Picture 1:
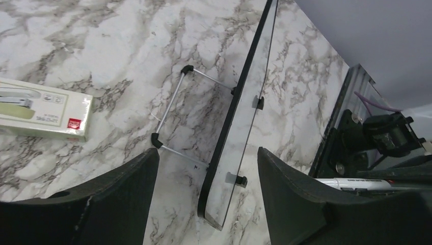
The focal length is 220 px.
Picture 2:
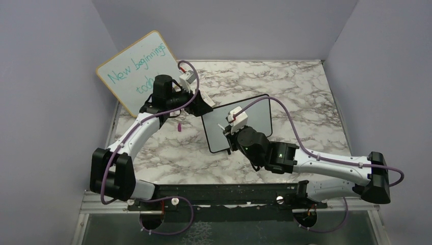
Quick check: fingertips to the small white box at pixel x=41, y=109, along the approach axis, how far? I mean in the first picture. 3.6 in
